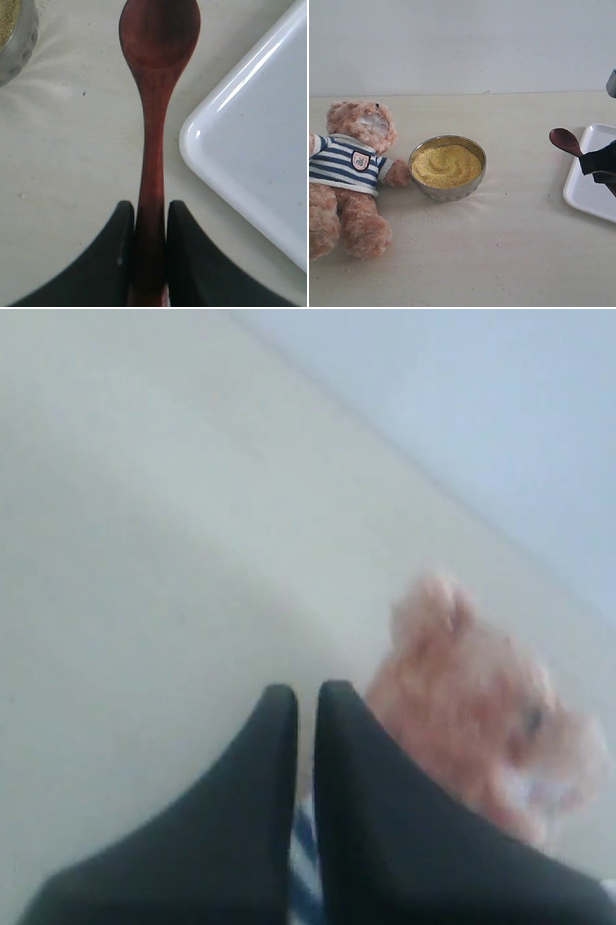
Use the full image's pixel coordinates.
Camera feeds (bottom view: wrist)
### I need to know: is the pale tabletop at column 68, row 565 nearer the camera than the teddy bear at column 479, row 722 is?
No.

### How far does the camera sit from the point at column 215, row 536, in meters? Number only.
0.414

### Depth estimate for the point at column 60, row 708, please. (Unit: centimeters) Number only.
31.8

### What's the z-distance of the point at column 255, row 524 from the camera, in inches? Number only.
17.2

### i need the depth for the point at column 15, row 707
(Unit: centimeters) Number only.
30.6

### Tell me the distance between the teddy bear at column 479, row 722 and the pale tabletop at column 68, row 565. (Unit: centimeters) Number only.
23.1

